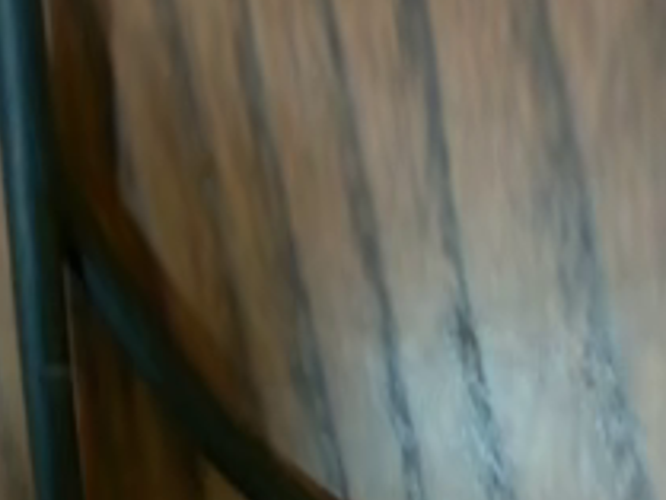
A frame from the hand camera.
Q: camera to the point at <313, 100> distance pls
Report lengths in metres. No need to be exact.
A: 0.08 m.
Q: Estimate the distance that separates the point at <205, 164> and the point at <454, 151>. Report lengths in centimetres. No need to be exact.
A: It comes to 2 cm.
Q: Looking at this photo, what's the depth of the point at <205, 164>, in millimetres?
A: Maybe 82 mm.
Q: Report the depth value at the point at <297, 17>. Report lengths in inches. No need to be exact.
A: Approximately 3 in.
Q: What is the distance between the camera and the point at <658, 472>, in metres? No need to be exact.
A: 0.10 m from the camera.
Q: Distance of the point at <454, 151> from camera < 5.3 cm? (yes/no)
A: No
